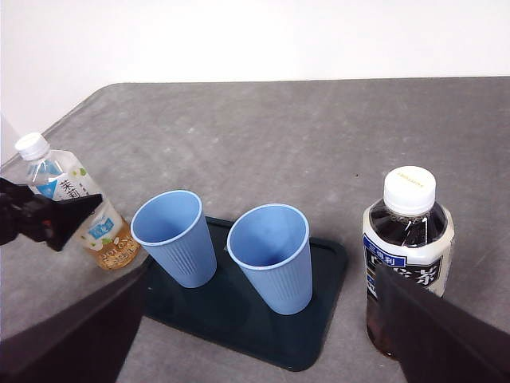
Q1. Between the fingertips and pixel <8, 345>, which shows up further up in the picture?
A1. the fingertips

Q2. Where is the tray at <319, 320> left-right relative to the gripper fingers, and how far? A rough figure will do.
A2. 6cm right

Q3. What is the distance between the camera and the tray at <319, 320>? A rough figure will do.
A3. 39cm

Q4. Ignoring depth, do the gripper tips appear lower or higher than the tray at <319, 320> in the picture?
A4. higher

